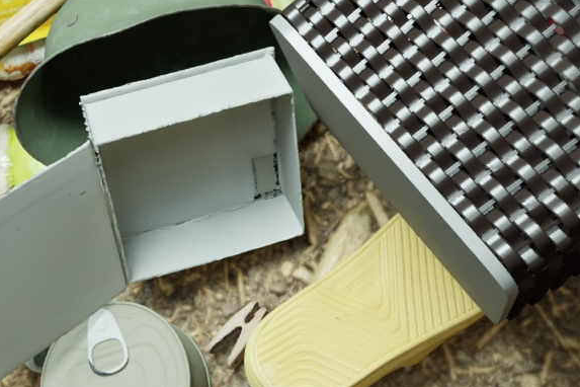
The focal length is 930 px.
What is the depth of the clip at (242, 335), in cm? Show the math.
Opposite edges: (265, 306), (227, 367)
Actual size ≈ 6.0 cm
Apparent size = √((265 − 227)² + (367 − 306)²) = 72 px
Distance from the camera = focal length × actual size / apparent size = 930 × 6.0 / 72 = 77.5 cm
